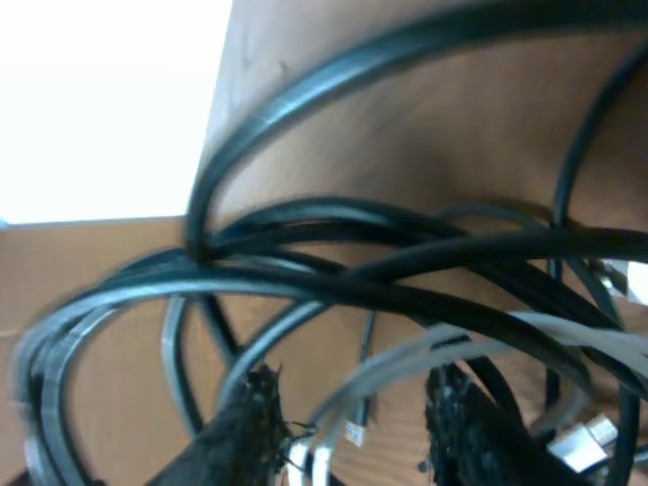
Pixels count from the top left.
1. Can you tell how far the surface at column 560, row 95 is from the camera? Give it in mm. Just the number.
142
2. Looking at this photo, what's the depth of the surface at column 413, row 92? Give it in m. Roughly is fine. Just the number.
0.21
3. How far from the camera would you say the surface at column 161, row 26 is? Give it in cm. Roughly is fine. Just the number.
54
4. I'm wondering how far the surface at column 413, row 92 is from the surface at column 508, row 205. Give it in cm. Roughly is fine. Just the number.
8
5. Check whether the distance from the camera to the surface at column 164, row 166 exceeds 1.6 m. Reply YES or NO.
NO
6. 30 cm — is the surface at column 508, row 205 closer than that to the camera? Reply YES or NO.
YES
